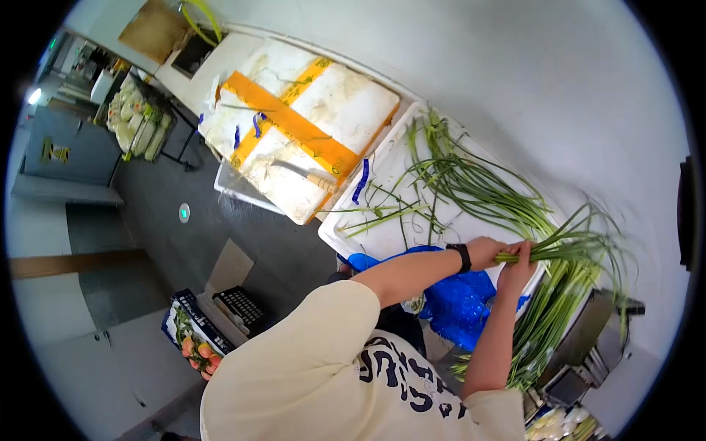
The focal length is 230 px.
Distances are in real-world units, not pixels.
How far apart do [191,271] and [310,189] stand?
1817mm

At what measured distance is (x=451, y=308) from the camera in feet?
1.729

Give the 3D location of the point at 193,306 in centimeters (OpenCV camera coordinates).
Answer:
(-88.7, 51.7, 96.4)

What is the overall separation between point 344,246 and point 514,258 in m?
0.403

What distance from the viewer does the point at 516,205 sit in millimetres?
495

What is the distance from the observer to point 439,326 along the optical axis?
51.2 cm

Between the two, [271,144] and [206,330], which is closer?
[271,144]

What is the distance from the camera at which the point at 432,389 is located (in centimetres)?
23.6

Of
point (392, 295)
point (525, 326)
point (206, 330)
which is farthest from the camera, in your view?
point (206, 330)

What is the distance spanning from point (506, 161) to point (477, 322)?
457mm

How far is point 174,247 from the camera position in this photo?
5.556 feet

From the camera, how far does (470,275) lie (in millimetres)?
531

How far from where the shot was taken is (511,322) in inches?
12.78

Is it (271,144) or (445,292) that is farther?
(271,144)

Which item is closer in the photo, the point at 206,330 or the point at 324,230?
the point at 324,230

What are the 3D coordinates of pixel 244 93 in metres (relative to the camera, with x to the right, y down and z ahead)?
(-0.365, -0.413, 0.631)

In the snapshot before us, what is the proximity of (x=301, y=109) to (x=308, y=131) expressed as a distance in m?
0.077

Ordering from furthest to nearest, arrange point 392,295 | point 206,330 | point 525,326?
point 206,330 > point 525,326 > point 392,295

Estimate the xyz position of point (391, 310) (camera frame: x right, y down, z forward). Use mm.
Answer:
(127, 300, 659)

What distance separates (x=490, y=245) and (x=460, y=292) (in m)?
0.173

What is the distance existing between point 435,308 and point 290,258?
1140mm

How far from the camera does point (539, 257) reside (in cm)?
33.1

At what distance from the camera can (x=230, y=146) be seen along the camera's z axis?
24.93 inches
